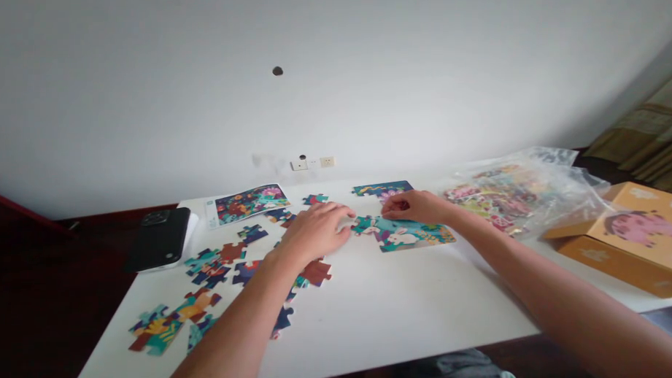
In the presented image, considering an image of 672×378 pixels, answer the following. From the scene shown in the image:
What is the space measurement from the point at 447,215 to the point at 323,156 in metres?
1.141

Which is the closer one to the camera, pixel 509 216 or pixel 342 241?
pixel 342 241

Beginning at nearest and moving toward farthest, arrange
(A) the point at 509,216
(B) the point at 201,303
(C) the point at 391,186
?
(B) the point at 201,303
(A) the point at 509,216
(C) the point at 391,186

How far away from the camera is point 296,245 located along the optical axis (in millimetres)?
299

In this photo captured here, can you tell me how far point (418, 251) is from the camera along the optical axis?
0.366 metres

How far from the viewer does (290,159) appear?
55.76 inches

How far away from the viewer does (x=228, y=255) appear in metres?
0.390

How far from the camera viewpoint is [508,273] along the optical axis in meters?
0.278

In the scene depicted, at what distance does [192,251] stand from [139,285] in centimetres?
9.4

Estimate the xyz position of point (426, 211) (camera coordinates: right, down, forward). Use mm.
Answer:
(150, 50, 368)

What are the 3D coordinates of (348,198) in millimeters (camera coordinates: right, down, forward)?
(86, 85, 1543)

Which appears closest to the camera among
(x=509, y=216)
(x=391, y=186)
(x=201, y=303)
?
(x=201, y=303)

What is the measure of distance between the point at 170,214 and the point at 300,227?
0.298 m

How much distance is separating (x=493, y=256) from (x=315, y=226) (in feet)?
0.817

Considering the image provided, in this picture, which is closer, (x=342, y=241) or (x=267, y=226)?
(x=342, y=241)

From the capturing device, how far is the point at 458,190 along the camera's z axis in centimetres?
45.8

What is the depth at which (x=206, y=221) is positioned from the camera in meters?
0.478

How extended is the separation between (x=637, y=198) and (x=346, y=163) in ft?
3.851

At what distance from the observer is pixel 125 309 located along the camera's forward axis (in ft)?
1.042

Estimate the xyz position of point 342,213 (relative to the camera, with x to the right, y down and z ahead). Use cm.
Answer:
(1.1, 5.5, 37.1)

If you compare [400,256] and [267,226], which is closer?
[400,256]

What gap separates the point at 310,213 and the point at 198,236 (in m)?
0.258

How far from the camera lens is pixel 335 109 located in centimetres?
128.9
